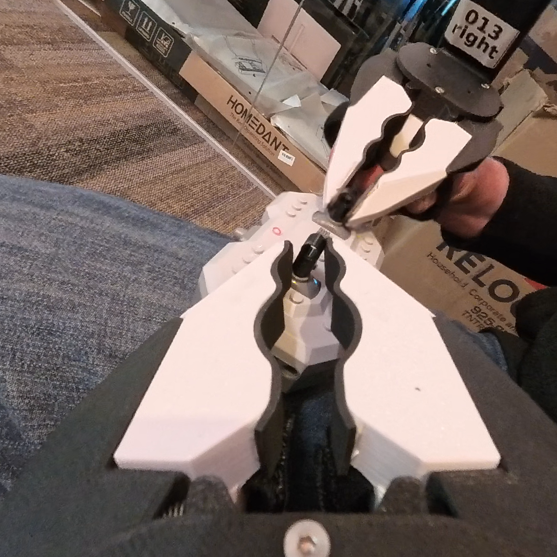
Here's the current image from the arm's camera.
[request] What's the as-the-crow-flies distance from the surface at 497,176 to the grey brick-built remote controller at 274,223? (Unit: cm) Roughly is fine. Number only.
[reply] 23
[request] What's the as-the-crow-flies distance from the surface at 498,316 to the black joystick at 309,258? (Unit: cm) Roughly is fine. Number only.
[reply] 143
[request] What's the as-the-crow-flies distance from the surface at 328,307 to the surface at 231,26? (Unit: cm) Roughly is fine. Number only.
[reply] 188
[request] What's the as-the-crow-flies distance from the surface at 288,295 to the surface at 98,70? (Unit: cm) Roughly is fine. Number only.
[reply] 158
